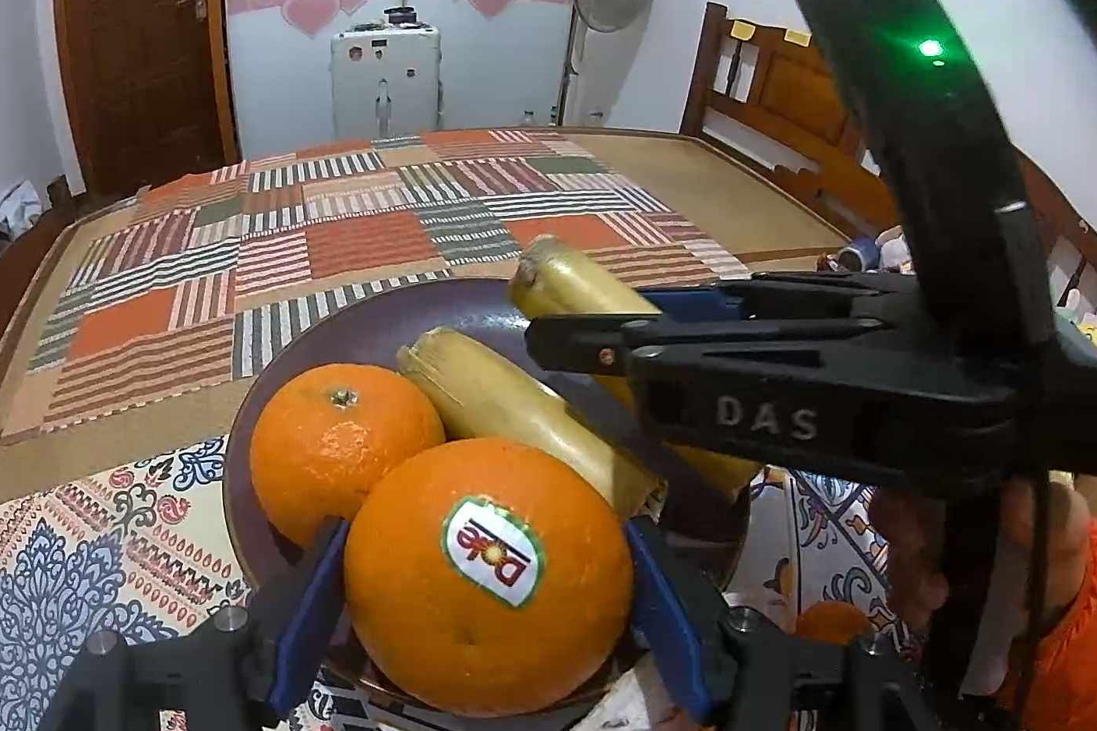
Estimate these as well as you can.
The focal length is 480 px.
Q: Depth estimate for the fan seen at [603, 8], please.
(A) 82 cm
(B) 122 cm
A: B
Q: Depth estimate for the sticker seen at [490, 546], please.
(A) 9 cm
(B) 17 cm
A: A
Q: Depth estimate for the dark plate seen at [369, 332], please.
(A) 10 cm
(B) 22 cm
(C) 5 cm
(D) 2 cm
A: B
Q: The sticker seen at [490, 546] less wide than 3.3 cm?
(A) Yes
(B) No
A: A
